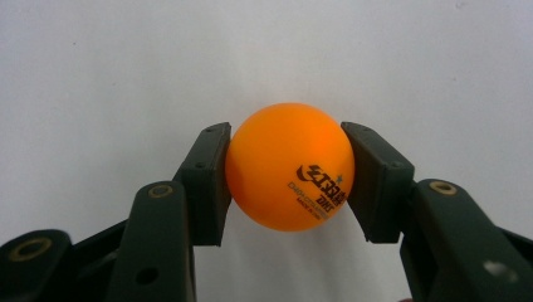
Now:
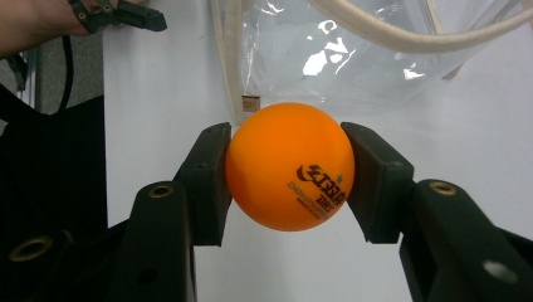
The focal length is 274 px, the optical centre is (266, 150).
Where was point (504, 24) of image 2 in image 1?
out of view
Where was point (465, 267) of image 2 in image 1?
on the gripper
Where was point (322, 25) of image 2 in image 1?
out of view
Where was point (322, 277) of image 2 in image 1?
[449, 104]
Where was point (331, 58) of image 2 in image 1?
out of view
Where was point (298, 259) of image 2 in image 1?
[390, 78]
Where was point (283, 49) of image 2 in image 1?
out of view
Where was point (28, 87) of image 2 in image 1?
out of view
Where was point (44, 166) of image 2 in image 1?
out of view
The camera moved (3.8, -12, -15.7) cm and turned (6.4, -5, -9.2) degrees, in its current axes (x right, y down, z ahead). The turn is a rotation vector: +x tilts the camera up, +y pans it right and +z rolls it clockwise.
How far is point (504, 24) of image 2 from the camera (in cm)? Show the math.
Match in image 1: out of view, so can't triangulate
Depth by eye ≈ 9.3 cm
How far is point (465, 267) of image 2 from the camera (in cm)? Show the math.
Match in image 1: it moves with the camera, so can't triangulate
Depth by eye ≈ 4.9 cm
